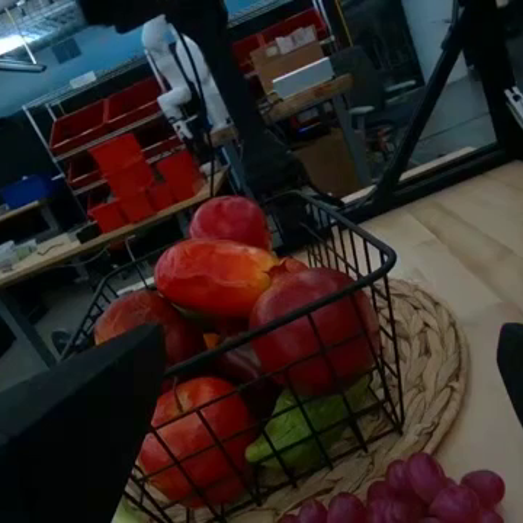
> How far left/right, up/down and in/out from the fingertips is the basket located at (275,471)? Round it.
3 cm left / 18 cm down / 15 cm forward
> Going 29 cm along the direction the fingers point: short of the red apple located at (346,318) still?
no
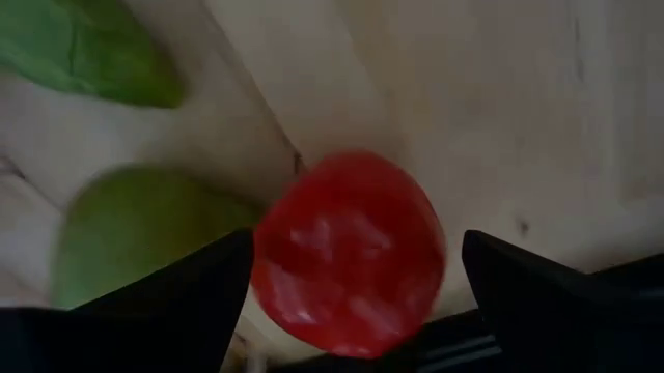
> Going 1 cm along the direction the fingers point: short of the green pear located at (146,216) still?
yes
